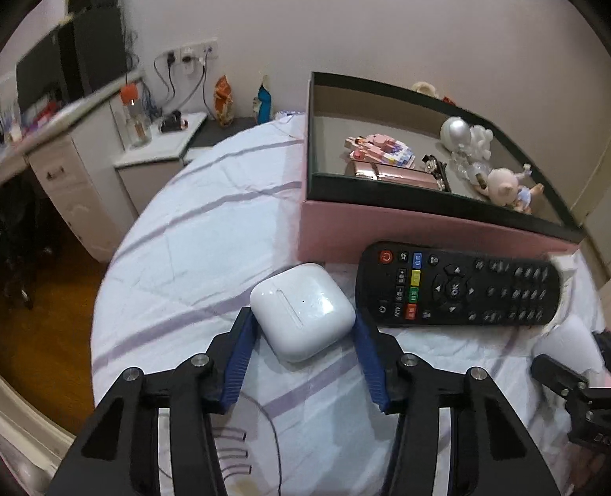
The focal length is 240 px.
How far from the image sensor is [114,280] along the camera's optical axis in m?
0.12

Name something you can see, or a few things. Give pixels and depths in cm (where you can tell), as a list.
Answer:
- white earbud case (301, 309): 10.4 cm
- desk (71, 157)
- pink box (406, 229): 11.8 cm
- black remote (458, 286): 10.9 cm

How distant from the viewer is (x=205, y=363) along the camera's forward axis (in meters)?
0.07

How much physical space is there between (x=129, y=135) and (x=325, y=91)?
0.86 metres

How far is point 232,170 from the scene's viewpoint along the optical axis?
0.19 meters

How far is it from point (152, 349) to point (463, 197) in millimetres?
173

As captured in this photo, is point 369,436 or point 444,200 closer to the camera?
point 369,436

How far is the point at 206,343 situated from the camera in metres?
0.10

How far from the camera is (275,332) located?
0.10m

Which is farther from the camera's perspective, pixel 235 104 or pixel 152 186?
pixel 235 104

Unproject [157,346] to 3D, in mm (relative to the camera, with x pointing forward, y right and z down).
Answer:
(97, -73, 49)

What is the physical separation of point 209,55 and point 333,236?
1.06 metres

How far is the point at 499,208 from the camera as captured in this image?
0.10 m

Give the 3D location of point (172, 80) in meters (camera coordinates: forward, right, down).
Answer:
(0.755, -0.575, -0.733)

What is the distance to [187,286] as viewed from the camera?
120 mm

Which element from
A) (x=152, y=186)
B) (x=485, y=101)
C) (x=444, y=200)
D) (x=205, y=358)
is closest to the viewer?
(x=205, y=358)

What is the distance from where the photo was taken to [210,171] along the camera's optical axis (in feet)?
0.61

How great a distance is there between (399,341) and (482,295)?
54 millimetres
